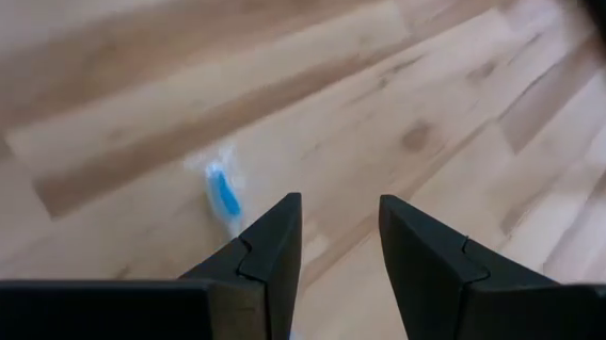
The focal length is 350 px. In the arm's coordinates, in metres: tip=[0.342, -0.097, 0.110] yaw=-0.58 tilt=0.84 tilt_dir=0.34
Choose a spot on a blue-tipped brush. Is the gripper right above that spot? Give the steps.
Blue-tipped brush: pixel (224, 201)
Where the gripper would land: (229, 228)
Offset right in the image ~ -0.008 m
Offset up in the image ~ 0.012 m
Image right, in the arm's axes = (cos(yaw), sin(yaw)) = (cos(-0.58), sin(-0.58)) = (0.836, -0.548)
Image up, in the arm's axes = (-sin(yaw), cos(yaw)) = (0.548, 0.836)
Move = offset right * image right + offset up * image up = -0.008 * (0.836, -0.548) + 0.012 * (0.548, 0.836) = (0.000, 0.014) m
Target = tip + move = (0.342, -0.097) + (0.000, 0.014) = (0.342, -0.083) m
Distance to move = sqrt(0.000**2 + 0.014**2) = 0.014 m
Lined up (within 0.02 m)? 0.014 < 0.02, so yes
